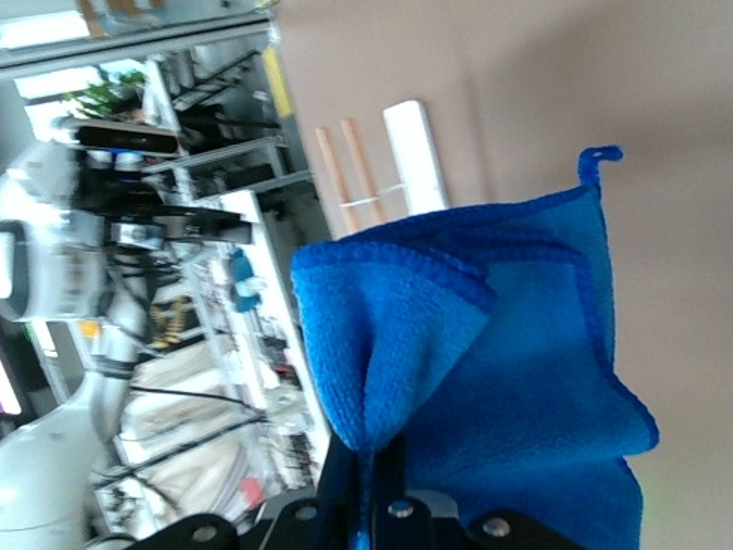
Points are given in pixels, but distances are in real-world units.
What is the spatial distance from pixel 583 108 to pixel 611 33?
0.255 ft

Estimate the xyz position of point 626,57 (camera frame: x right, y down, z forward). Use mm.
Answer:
(228, -191, 483)

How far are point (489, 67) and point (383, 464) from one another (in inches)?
24.04

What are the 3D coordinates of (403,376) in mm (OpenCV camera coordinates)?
(9, 24, 140)

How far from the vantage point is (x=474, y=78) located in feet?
2.275

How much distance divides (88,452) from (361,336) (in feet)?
1.878

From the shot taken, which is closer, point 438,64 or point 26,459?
point 26,459

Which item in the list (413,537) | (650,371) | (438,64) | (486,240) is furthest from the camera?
(438,64)

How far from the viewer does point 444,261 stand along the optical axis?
14.2cm

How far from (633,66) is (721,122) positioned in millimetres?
95

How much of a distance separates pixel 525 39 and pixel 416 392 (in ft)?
1.816

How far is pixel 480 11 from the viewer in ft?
2.106

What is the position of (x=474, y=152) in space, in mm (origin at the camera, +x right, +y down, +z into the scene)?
(142, -160, 742)

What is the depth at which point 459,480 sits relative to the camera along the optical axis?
0.487 feet

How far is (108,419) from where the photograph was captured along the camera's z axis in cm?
60.4

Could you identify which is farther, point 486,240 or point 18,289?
point 18,289

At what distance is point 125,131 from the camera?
506 millimetres

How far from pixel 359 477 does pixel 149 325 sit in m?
0.440

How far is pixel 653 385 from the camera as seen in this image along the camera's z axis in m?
0.580

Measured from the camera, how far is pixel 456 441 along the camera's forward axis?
15.1 cm

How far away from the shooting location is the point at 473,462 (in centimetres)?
14.9

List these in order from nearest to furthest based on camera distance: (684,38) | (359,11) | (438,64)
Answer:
(684,38)
(438,64)
(359,11)

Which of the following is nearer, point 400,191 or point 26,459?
point 26,459
